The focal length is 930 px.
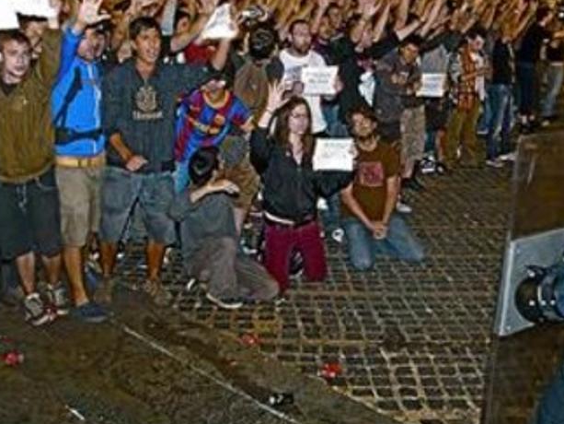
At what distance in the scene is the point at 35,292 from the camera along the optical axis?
619cm

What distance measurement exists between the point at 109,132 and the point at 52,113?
0.48m

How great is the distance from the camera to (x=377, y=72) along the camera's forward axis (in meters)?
9.45

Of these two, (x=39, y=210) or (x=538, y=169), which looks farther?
(x=39, y=210)

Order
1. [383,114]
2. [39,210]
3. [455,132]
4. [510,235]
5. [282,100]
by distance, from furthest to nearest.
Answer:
[455,132] → [383,114] → [282,100] → [39,210] → [510,235]

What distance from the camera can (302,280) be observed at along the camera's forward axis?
283 inches

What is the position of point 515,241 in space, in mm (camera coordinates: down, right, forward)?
(118, 940, 3668)

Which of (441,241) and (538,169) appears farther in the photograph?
(441,241)

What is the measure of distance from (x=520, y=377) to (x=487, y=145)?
28.7 ft

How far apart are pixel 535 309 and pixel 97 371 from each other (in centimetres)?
284

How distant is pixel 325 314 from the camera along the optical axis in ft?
21.3

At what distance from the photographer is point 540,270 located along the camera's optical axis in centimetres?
358

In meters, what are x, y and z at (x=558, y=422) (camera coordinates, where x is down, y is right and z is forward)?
(0.78, 1.02, 3.36)

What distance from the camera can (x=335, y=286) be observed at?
7115 mm

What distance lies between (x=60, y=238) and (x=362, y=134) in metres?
2.82

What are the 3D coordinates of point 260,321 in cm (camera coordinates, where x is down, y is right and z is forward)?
(74, -14, 634)

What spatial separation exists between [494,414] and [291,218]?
3412 millimetres

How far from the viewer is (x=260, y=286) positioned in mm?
6691

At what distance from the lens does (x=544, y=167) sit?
12.1ft

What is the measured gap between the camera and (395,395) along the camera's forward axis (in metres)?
5.23

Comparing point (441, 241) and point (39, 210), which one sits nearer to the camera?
point (39, 210)

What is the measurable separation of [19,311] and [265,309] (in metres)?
1.62

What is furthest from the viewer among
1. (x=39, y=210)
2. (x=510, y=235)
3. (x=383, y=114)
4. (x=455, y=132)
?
(x=455, y=132)
